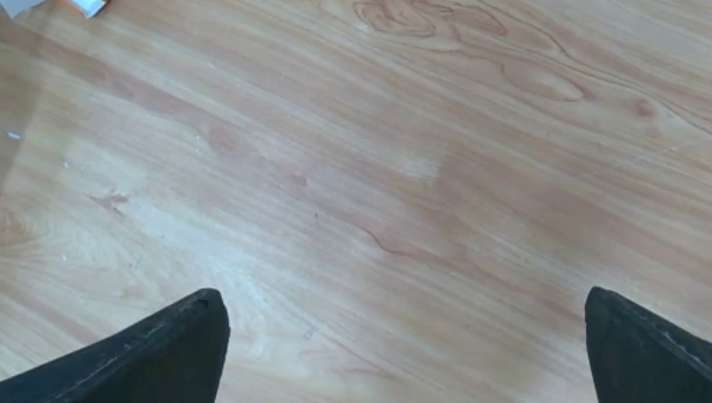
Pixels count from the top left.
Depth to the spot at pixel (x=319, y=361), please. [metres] 0.33 metres
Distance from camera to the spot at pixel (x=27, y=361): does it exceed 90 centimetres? Nope
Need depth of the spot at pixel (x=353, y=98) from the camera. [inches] 13 inches
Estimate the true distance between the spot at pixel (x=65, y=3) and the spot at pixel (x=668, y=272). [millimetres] 362 millimetres
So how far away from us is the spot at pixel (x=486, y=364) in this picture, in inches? 12 inches
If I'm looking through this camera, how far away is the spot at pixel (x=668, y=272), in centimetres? 29 centimetres
